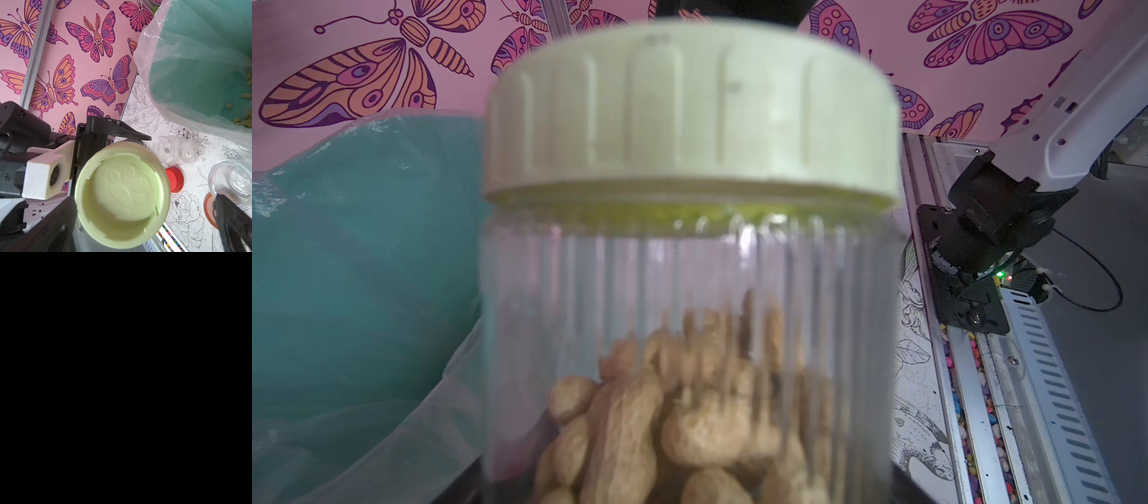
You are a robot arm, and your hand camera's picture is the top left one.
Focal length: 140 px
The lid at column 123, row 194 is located 3.1 cm from the end effector's fingertips.
